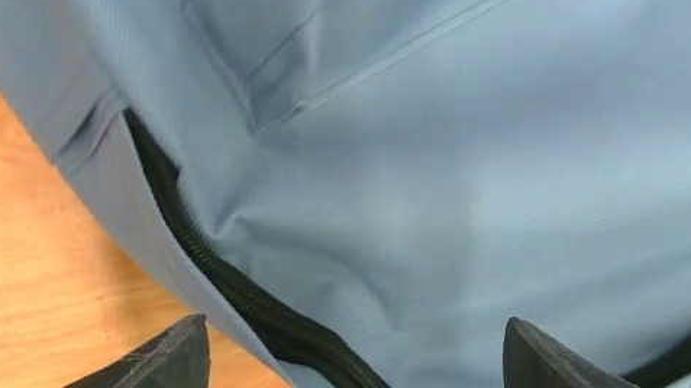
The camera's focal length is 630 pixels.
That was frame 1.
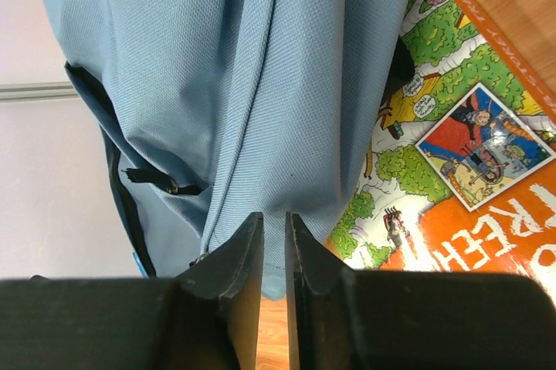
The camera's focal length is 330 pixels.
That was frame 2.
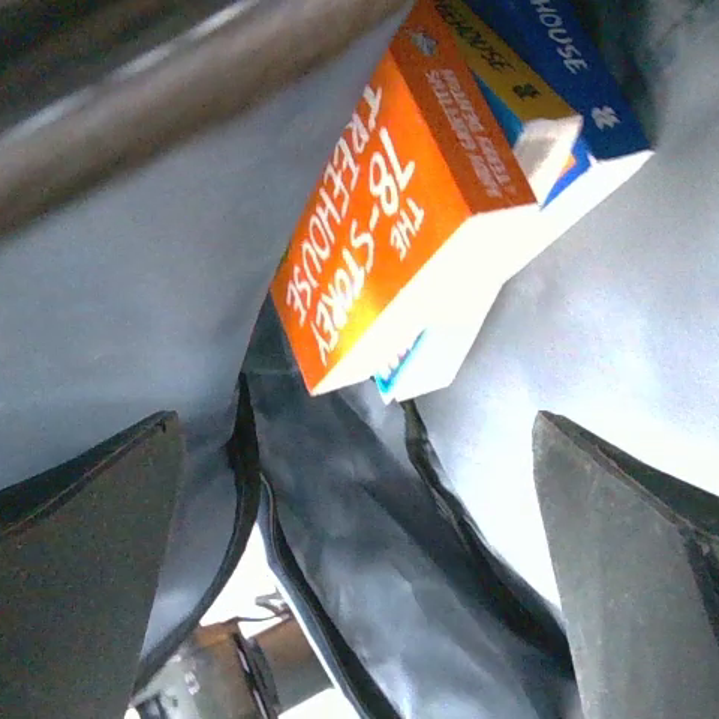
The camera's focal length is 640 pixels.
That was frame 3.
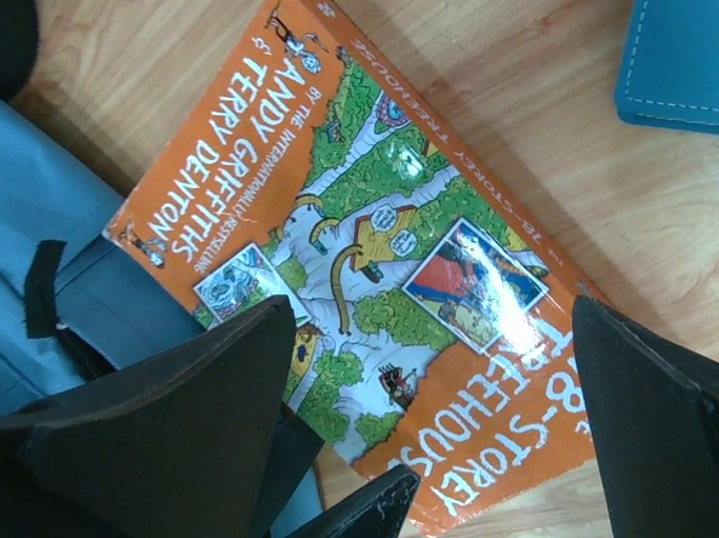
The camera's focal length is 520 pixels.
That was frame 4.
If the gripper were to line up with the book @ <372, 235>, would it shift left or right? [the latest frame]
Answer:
Left.
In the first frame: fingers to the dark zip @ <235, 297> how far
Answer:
Approximately 4.7 cm.
